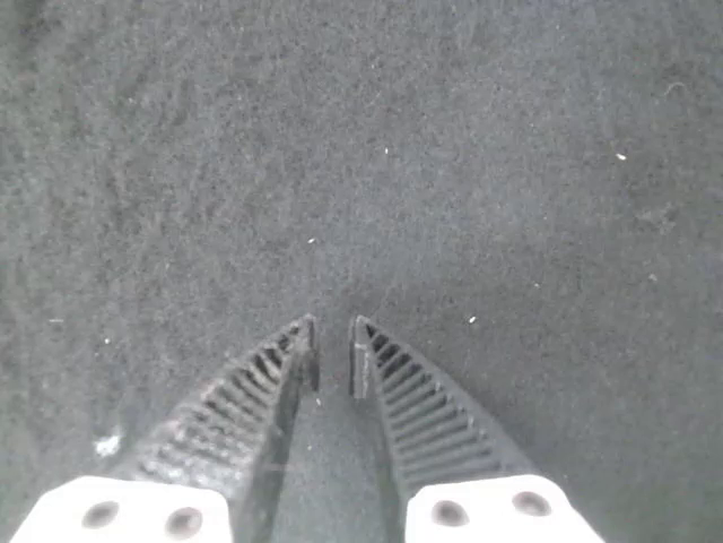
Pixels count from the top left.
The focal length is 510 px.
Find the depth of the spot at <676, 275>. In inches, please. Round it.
6 in

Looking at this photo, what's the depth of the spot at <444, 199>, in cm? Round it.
15 cm

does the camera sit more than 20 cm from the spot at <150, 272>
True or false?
false

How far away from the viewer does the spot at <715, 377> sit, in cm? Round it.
14 cm

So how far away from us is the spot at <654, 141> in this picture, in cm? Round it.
15 cm

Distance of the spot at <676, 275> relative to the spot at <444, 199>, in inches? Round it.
3 in

